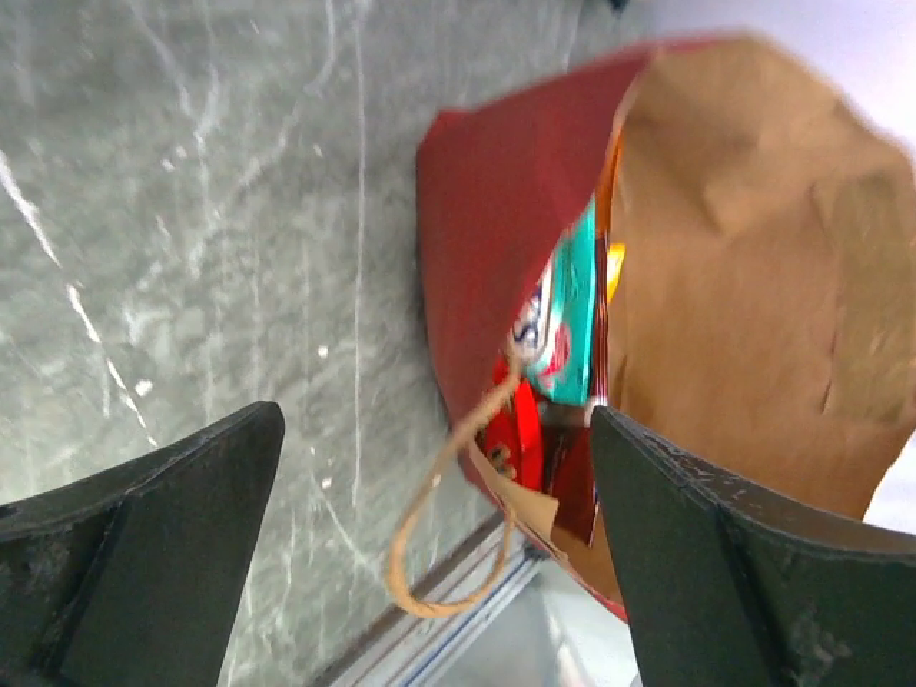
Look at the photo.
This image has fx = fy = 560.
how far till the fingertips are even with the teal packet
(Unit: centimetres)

14.0 centimetres.

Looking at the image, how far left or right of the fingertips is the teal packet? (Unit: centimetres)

Right 5.3 centimetres.

